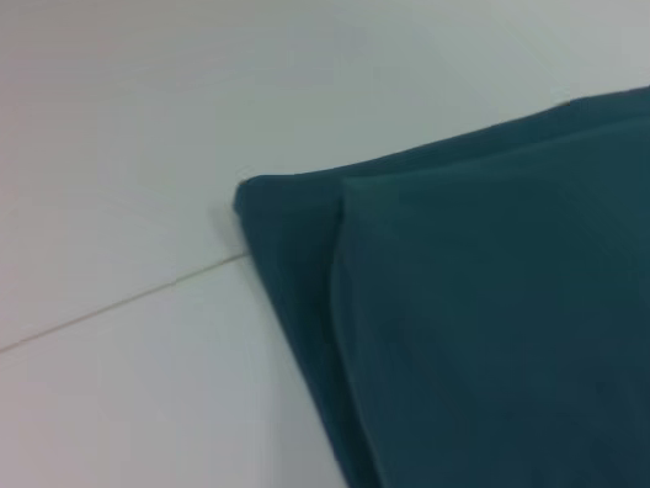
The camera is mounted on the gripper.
The estimated distance from pixel [553, 307] to the blue shirt at [518, 330] is 2 centimeters.
The estimated distance from pixel [494, 223] to pixel [490, 179] is 3 centimeters.
The estimated distance from pixel [536, 346] to pixel [316, 380] is 8 centimeters.
The estimated distance from pixel [28, 353] to pixel [292, 371] is 10 centimeters.
Between pixel [494, 223] and pixel [292, 371], the greater distance from the camera belongs to pixel [494, 223].
